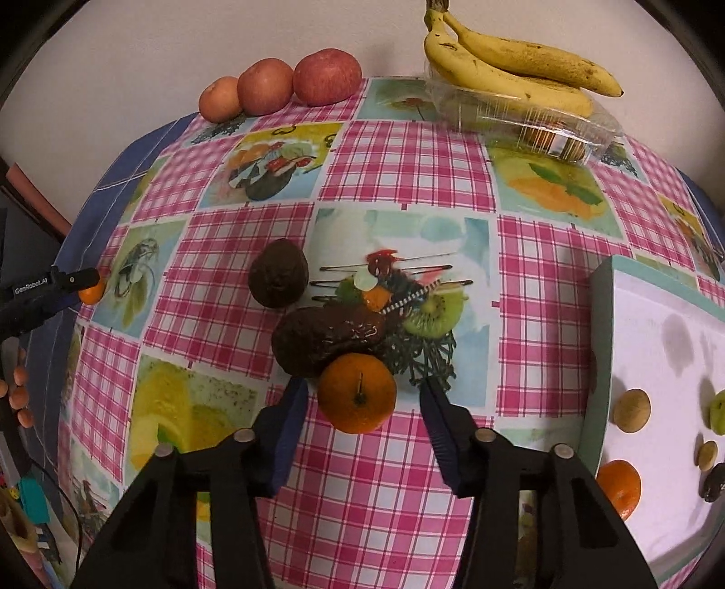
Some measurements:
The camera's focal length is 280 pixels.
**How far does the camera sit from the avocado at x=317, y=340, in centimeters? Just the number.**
12.3

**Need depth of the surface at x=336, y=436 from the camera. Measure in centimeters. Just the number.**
13.1

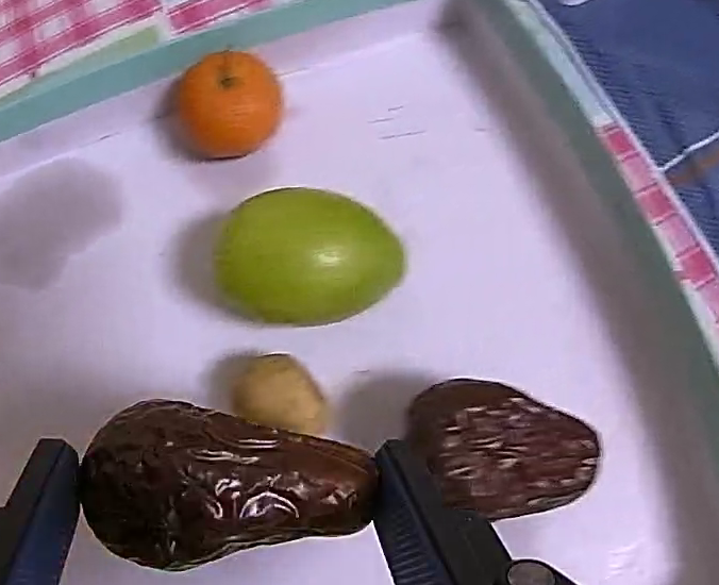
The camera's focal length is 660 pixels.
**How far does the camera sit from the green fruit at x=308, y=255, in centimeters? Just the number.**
16.7

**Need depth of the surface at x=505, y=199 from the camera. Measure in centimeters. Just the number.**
20.8

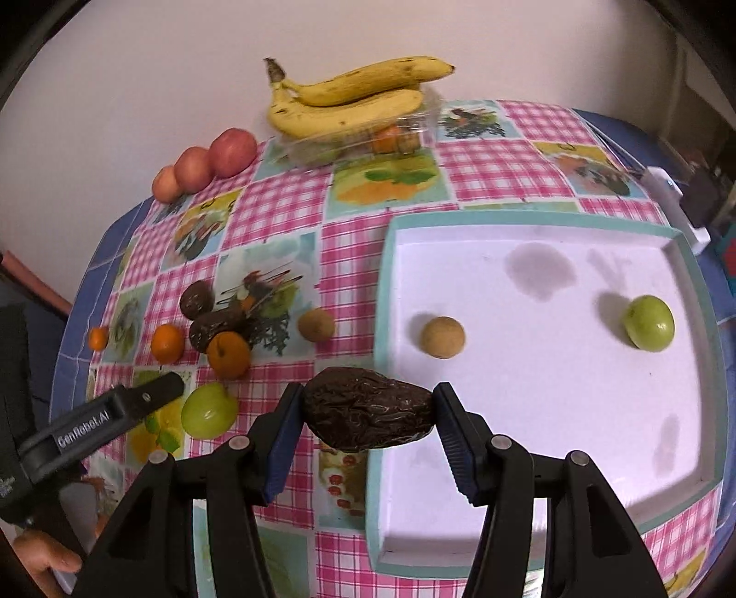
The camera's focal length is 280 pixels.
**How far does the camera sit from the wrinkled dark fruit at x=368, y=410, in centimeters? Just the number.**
10.2

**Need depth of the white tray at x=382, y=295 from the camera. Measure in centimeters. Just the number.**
17.4

